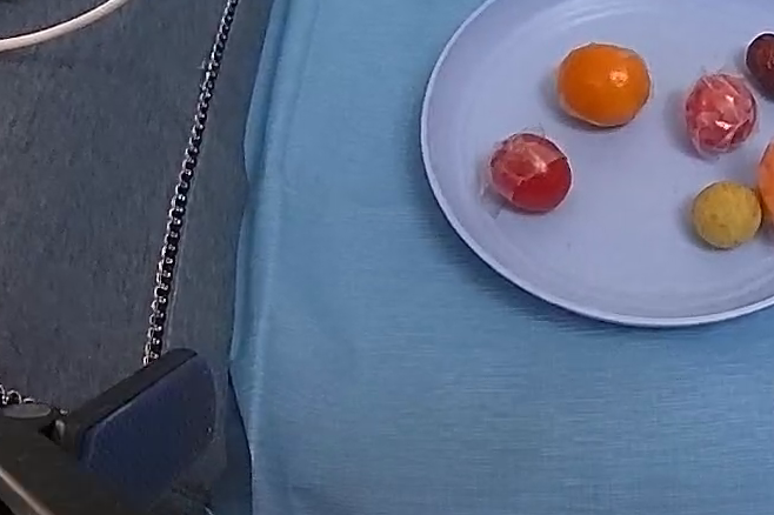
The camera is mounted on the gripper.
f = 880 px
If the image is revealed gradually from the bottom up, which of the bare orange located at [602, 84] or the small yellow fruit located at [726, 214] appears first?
The small yellow fruit.
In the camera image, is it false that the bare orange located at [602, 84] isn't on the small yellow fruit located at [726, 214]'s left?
Yes.
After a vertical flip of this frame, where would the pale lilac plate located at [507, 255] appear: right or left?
Right.
